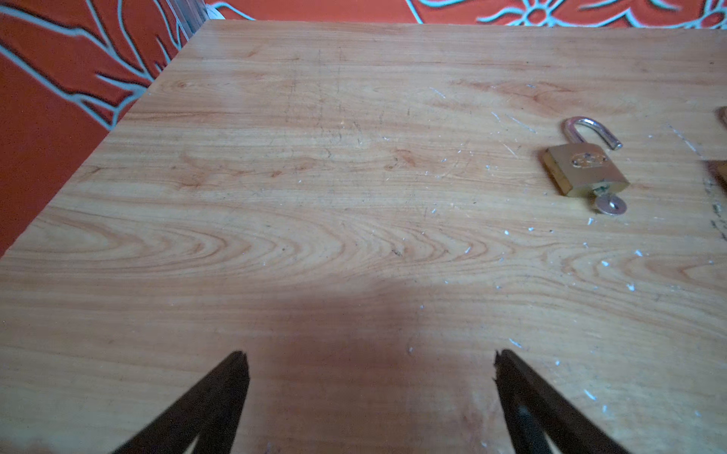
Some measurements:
depth offset point <180, 71> relative to point <183, 326> - 15.0 cm
sensor-to-key at <610, 205> distance - 19.1 cm
more distant: point <372, 231> or point <401, 354> - point <372, 231>
point <479, 383>–the key at <610, 205> distance - 16.1 cm
depth of point <420, 28> - 35.4 cm
point <186, 417> depth from viewpoint - 6.6 cm
